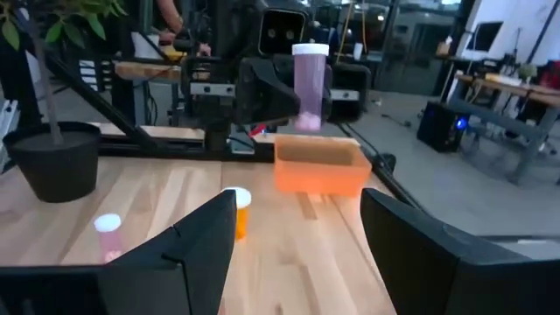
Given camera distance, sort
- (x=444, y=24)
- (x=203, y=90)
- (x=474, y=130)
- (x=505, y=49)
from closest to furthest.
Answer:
(x=203, y=90) < (x=474, y=130) < (x=505, y=49) < (x=444, y=24)

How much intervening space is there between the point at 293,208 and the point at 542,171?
11.518 ft

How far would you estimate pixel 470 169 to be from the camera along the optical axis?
2.85m

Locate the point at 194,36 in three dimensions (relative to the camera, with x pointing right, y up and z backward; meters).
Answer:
(-0.430, 0.611, -1.465)

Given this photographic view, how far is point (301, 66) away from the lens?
20.1cm

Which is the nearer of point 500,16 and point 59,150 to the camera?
point 59,150

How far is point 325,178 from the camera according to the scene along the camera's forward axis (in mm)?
528

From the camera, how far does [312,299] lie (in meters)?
0.34

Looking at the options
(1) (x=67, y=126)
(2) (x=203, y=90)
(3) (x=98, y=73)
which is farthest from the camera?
(3) (x=98, y=73)

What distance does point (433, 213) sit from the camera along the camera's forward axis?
6.725 feet

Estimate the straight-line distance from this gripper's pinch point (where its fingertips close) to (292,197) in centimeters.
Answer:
42.8

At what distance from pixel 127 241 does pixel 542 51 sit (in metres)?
4.59

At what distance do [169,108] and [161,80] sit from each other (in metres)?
1.12

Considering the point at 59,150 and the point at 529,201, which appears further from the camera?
the point at 529,201

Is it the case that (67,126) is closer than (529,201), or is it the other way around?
(67,126)

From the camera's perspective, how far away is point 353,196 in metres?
0.55

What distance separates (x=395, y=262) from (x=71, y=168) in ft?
1.57

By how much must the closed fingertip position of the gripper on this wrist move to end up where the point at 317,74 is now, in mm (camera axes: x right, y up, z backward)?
(17, 75, -93)

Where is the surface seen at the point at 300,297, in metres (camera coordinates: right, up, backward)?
(0.027, -0.169, -0.336)

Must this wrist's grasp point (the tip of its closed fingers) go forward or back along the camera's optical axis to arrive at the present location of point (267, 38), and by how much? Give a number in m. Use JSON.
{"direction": "forward", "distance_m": 0.166}

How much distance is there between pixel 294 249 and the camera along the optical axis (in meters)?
0.41

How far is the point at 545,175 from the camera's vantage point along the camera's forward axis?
111.12 inches

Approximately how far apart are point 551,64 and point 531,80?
192 mm

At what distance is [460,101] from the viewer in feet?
10.72

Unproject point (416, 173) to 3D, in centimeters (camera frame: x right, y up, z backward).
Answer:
(127.9, -17.7, -263.1)

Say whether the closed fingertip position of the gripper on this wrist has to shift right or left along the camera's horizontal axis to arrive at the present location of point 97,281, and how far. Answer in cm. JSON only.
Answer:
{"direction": "left", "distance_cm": 3.3}

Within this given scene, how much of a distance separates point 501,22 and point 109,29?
394.3 centimetres
